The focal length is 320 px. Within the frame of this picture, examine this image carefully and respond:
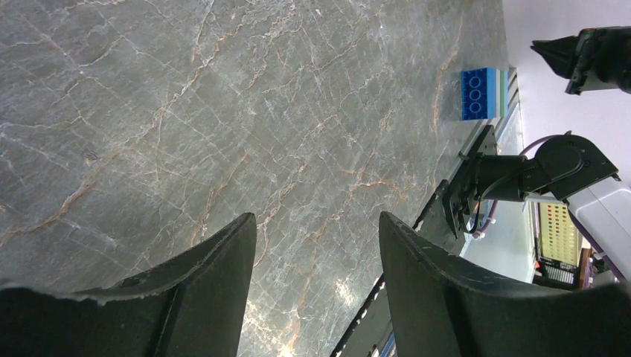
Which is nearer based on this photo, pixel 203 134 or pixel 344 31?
pixel 203 134

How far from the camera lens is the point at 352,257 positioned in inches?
10.44

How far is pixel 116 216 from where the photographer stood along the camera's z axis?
13.9 cm

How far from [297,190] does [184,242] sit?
7.9 cm

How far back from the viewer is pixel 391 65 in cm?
29.2

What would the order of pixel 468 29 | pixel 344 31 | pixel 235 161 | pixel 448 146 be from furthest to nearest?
pixel 468 29 → pixel 448 146 → pixel 344 31 → pixel 235 161

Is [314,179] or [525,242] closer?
[314,179]

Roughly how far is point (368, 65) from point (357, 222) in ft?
0.429

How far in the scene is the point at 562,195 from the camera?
1.188ft

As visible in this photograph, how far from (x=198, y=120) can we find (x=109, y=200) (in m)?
0.055

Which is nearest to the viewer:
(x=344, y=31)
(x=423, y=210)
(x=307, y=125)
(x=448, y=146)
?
(x=307, y=125)

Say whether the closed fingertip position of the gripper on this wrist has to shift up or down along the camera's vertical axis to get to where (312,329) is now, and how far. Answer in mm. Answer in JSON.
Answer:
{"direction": "down", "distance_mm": 92}

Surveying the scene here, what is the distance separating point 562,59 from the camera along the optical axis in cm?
41.4

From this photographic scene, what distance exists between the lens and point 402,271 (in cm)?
10.6

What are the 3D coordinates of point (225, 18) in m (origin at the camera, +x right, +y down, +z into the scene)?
(-0.051, -0.086, 0.170)

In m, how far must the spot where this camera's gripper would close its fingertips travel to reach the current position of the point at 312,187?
0.078

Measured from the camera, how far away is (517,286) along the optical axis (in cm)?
6.8

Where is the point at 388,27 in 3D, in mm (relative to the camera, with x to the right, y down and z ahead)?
(61, -136, 286)

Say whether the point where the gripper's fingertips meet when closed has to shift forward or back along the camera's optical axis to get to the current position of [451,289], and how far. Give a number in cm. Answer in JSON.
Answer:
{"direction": "back", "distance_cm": 8.1}

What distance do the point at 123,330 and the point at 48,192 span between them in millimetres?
103

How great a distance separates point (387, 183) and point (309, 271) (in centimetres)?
11.6

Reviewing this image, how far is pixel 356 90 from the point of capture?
0.840ft

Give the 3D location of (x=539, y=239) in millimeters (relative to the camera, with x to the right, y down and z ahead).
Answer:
(626, 173, 913)

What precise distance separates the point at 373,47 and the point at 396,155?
10.0 cm

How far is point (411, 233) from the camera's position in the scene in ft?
0.379

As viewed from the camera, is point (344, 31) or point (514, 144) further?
point (514, 144)

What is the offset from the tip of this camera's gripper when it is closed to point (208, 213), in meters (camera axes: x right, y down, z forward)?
(-0.057, 0.000, 0.021)
